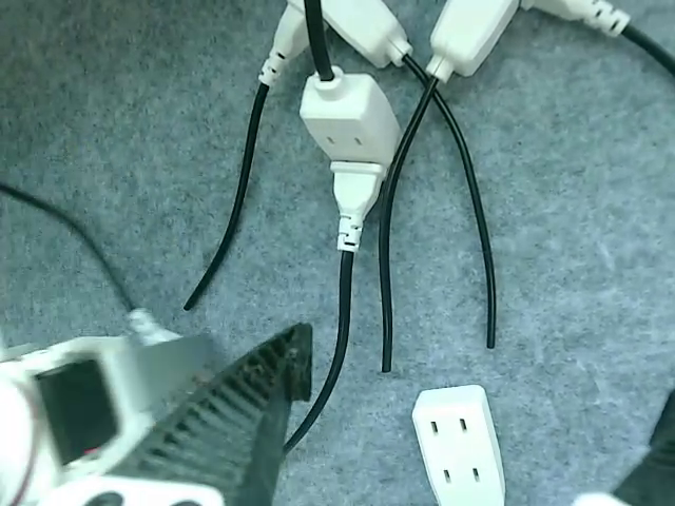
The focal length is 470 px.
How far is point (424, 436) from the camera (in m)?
0.201
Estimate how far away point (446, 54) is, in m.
0.176
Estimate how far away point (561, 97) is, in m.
0.189
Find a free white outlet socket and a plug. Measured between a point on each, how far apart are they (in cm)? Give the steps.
Free white outlet socket: at (456, 443), depth ≈ 19.7 cm
Plug: at (355, 190), depth ≈ 20.0 cm
Gap in the image plane ≈ 11.3 cm
Depth gap = 20.0 - 19.7 = 0.3 cm
Total distance = sqrt(gap in the image plane^2 + depth gap^2) = sqrt(11.3^2 + 0.3^2) = 11.3 cm
